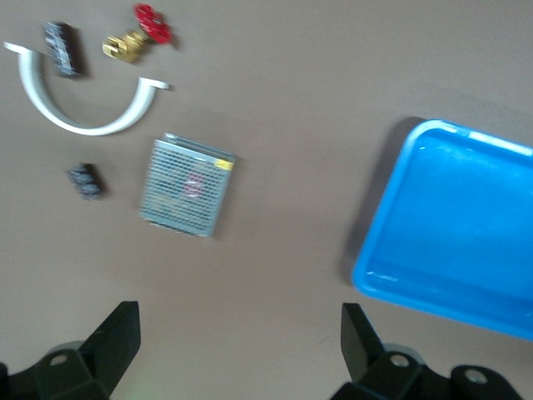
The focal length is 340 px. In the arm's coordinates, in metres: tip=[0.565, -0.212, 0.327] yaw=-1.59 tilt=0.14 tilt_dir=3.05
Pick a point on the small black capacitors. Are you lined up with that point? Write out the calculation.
Small black capacitors: at (87, 180)
Where the gripper would land: (256, 182)
Error right in the picture ≈ -0.231 m
Error up in the picture ≈ 0.014 m
Picture right, in the arm's axes = (cos(yaw), sin(yaw)) = (cos(-1.59), sin(-1.59)) = (-0.019, -1.000)
Picture up, in the arm's axes = (-sin(yaw), cos(yaw)) = (1.000, -0.019)
Move = error right × picture right + error up × picture up = -0.231 × (-0.019, -1.000) + 0.014 × (1.000, -0.019) = (0.018, 0.231) m
Target = tip + move = (0.565, -0.212) + (0.018, 0.231) = (0.583, 0.019) m
Distance to move = √(0.018² + 0.231²) = 0.232 m
Lined up (within 0.02 m)? 0.232 ≥ 0.02, so no
